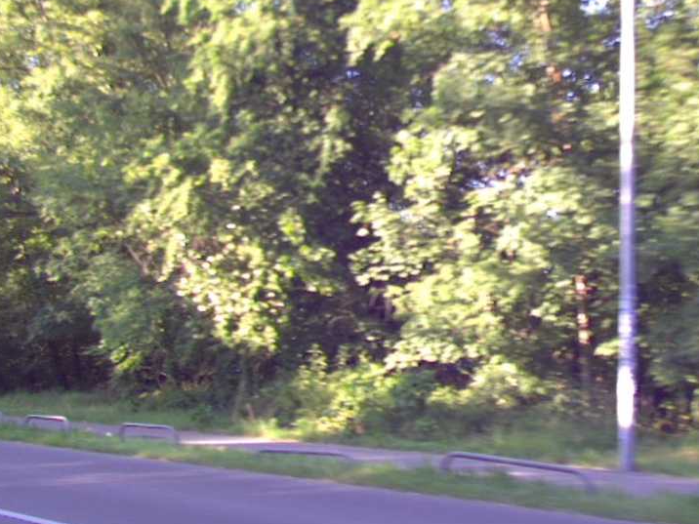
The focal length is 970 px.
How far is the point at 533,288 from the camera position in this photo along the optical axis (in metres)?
16.6

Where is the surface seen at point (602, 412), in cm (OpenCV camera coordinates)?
(411, 236, 1531)

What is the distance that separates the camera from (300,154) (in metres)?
20.8

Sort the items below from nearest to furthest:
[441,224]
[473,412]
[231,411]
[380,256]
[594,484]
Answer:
[594,484]
[473,412]
[441,224]
[231,411]
[380,256]

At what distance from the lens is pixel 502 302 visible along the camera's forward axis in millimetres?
18213

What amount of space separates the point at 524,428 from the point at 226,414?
279 inches

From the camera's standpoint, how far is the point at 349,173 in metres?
25.3

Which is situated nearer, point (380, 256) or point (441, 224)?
point (441, 224)

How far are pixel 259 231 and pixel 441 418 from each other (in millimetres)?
5805

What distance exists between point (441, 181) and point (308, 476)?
8.25 meters

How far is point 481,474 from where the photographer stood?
38.1 ft

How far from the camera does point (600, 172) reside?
18041 mm

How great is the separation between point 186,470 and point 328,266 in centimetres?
910

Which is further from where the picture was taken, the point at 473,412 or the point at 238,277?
the point at 238,277

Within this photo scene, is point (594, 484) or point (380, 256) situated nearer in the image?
point (594, 484)

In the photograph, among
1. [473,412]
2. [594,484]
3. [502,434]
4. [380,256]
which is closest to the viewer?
[594,484]

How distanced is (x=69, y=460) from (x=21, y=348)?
70.0 feet

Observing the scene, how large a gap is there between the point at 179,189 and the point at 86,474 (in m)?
8.50

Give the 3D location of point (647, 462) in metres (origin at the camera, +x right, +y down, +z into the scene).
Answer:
(3.92, 2.55, 12.32)

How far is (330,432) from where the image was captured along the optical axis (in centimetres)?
1786

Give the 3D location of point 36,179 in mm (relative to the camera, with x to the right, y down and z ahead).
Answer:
(-8014, -2043, 26667)

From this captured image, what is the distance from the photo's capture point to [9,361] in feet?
110

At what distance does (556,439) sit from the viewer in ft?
48.3
